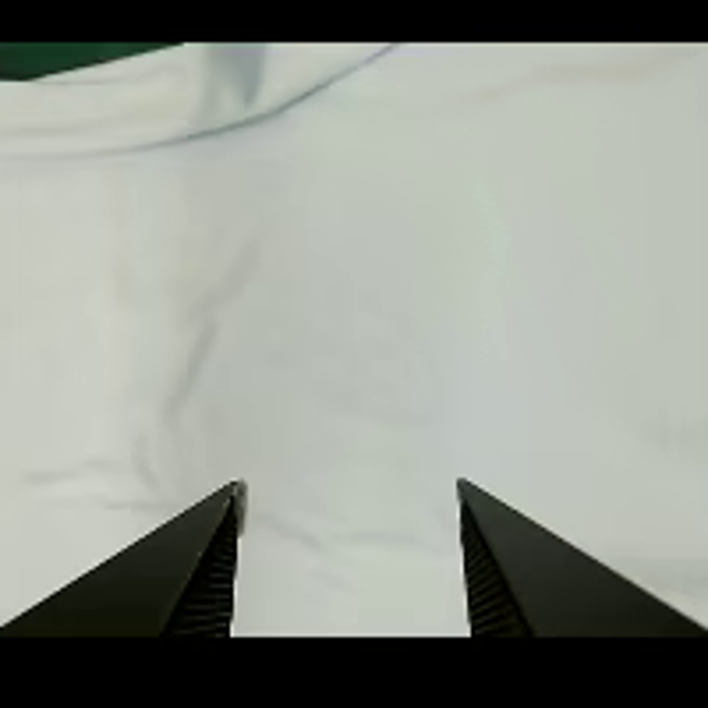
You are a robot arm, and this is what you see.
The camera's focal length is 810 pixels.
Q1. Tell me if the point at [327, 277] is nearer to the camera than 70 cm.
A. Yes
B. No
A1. A

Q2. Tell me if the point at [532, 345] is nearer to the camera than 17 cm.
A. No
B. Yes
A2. A

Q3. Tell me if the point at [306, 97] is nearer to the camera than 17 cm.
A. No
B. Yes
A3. A

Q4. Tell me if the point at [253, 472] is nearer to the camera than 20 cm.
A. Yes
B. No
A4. B

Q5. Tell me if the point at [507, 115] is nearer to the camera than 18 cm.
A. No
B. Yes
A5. A

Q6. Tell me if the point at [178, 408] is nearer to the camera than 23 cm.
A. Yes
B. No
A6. B

